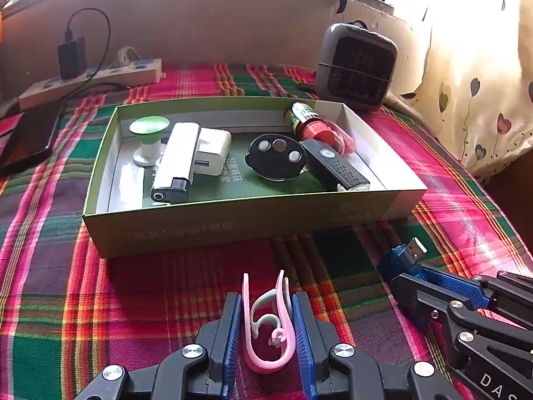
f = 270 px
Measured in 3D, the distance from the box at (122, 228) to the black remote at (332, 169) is 0.153 m.
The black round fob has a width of 0.045 m.
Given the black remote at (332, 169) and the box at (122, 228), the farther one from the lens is the black remote.
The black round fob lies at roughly 0.199 m from the camera.
